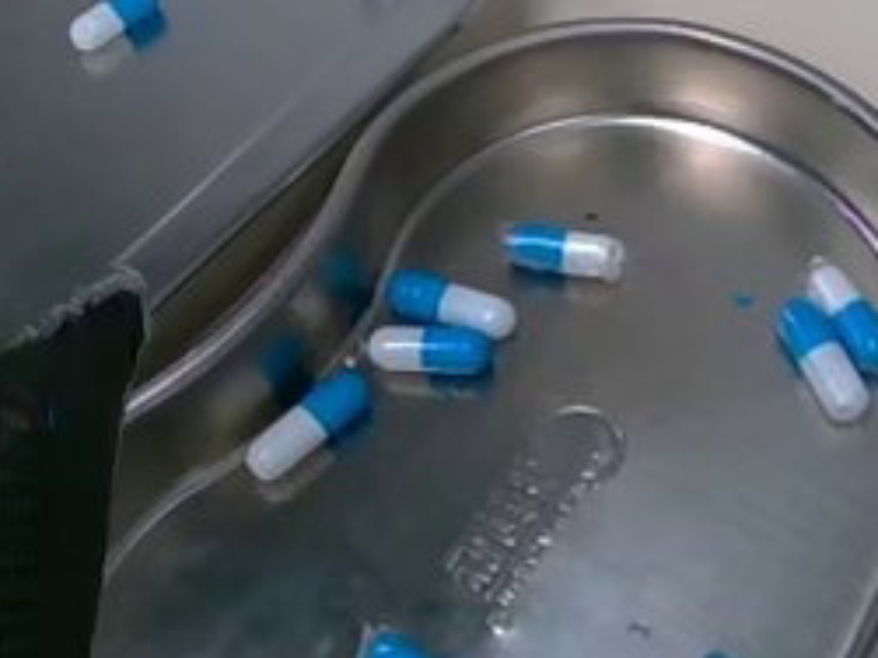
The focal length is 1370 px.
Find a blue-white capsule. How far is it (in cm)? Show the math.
Position in the image: (809, 344)
Edge pixels: (788, 306), (855, 417)
Span in the image = sqrt((855 - 788)^2 + (417 - 306)^2) = 130 px
Physical span: about 2.1 cm
Depth = focal length * physical span / span in the image = 1370 * 2.1 / 130 = 22.1 cm
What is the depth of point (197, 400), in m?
0.212
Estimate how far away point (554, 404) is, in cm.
21.8
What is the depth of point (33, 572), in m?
0.078
